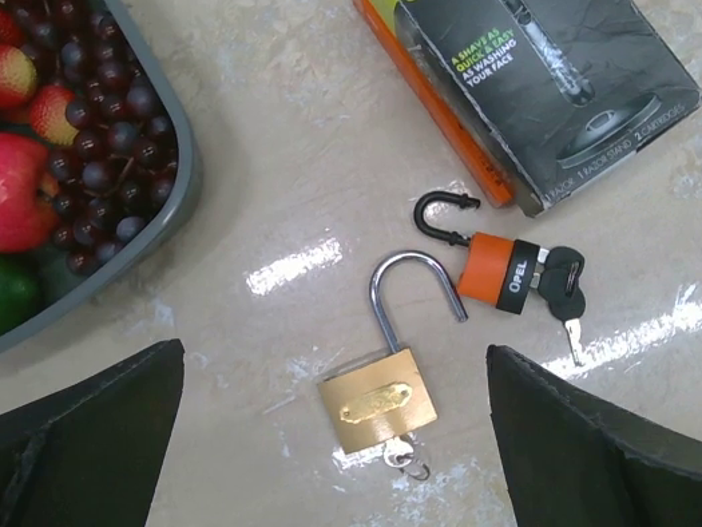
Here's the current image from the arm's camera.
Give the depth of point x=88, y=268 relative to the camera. Roughly 34.7 cm.
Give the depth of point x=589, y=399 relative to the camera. Roughly 9.9 cm.
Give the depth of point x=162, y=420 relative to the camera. Roughly 13.2 cm.
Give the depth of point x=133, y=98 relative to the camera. Roughly 31.8 cm.
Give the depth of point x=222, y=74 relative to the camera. Roughly 37.1 cm.
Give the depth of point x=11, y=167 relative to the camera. Roughly 32.0 cm.
